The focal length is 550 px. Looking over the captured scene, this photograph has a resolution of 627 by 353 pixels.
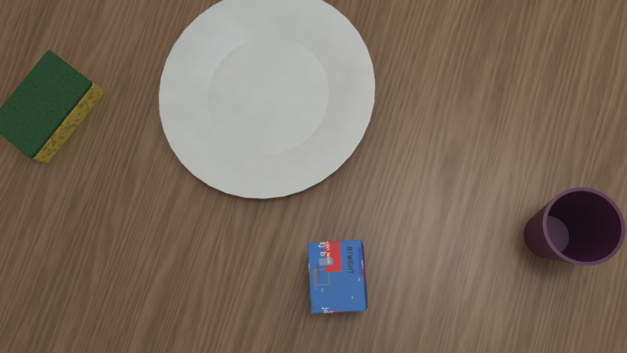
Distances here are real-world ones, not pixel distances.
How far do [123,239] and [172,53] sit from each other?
21.4 centimetres

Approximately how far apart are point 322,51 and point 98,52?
26.8 cm

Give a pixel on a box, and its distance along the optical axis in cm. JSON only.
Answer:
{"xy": [337, 277], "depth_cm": 48.0}

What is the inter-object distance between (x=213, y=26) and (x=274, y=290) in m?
0.303

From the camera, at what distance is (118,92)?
0.639 meters

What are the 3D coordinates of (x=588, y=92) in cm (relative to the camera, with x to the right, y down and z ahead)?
(28.9, -8.9, 57.6)

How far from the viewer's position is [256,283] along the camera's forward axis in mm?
579

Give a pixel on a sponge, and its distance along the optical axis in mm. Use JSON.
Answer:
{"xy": [47, 107], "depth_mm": 608}

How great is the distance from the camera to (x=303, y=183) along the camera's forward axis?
57.4 cm

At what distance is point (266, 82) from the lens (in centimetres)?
61.5

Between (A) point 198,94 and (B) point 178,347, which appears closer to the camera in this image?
(B) point 178,347

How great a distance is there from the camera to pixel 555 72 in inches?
22.99

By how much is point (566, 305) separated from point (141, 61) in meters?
0.530

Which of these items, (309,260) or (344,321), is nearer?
(309,260)

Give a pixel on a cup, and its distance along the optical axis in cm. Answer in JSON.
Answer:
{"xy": [576, 228], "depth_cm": 52.9}

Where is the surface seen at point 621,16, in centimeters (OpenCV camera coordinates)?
(33.0, -17.1, 58.7)

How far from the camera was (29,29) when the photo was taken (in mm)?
668

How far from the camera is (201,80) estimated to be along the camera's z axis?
0.622 metres

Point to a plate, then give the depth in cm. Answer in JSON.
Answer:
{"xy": [266, 95], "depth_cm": 61.2}

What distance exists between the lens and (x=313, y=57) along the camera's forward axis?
0.614 metres

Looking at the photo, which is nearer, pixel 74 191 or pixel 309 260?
pixel 309 260
